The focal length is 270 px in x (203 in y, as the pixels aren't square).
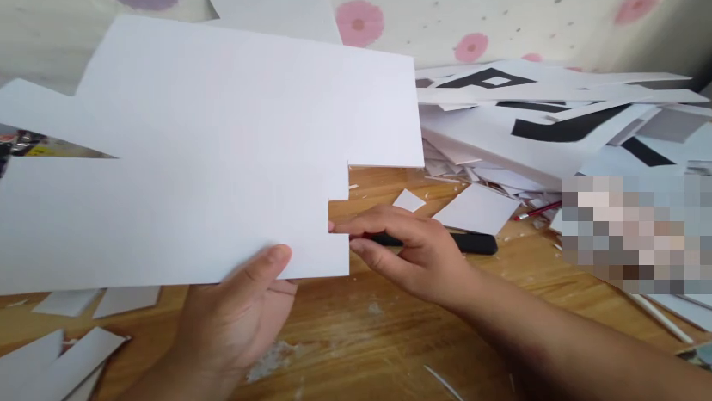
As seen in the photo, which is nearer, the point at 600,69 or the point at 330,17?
the point at 330,17

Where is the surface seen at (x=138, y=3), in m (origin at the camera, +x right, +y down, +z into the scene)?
(-0.313, -0.372, 0.333)

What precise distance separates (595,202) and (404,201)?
0.244 m

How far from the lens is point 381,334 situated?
0.291 m

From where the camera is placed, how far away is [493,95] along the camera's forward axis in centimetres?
37.9

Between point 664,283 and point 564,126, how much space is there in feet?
0.871

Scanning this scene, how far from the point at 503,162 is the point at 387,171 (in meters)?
0.178

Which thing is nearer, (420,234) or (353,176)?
(420,234)

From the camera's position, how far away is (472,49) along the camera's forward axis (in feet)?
1.583

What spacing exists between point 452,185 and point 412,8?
41.7 cm

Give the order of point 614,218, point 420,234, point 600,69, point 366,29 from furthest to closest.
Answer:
point 600,69
point 366,29
point 614,218
point 420,234

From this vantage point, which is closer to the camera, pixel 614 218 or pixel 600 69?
pixel 614 218

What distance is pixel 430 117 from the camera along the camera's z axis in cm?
39.0

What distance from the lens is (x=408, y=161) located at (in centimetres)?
23.1

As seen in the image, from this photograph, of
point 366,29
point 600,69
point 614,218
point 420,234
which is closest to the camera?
point 420,234

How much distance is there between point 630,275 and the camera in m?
0.343

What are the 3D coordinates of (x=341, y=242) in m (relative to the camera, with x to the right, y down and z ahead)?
(-0.010, 0.039, 0.215)

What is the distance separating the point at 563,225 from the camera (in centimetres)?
36.7

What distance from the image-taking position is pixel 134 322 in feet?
1.063

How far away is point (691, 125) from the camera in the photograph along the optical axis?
375mm

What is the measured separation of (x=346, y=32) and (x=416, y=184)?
372 millimetres

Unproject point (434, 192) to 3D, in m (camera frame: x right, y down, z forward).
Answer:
(0.120, -0.018, 0.406)

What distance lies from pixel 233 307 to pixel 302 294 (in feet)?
0.491
